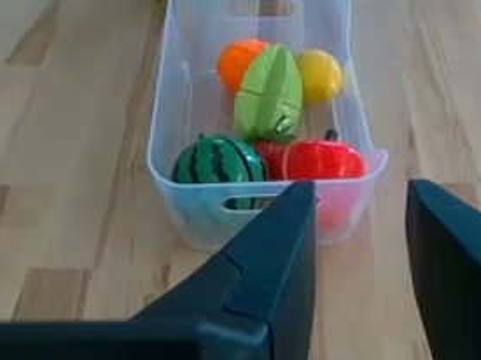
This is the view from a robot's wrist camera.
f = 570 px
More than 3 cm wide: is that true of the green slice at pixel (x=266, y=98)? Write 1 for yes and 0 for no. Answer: 1
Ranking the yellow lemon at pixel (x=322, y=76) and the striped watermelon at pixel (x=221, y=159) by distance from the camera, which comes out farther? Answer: yellow lemon
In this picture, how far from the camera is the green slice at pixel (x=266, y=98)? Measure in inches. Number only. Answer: 15.1
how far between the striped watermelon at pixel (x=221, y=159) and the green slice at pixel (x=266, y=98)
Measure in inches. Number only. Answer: 2.3
